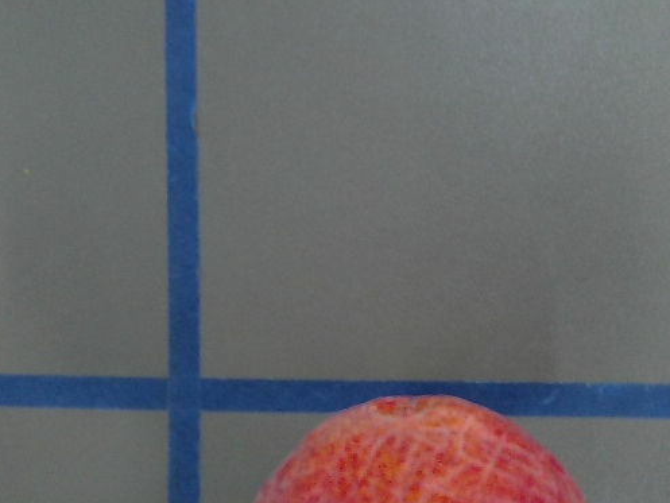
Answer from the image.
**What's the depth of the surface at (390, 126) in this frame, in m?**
0.189 m

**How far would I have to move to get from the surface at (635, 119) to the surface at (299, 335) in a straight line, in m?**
0.120 m

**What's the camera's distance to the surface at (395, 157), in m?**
0.189 m

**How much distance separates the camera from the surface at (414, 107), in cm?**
18.8 cm

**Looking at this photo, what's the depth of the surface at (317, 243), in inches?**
7.5 in

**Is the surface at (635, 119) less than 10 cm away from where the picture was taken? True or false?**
false

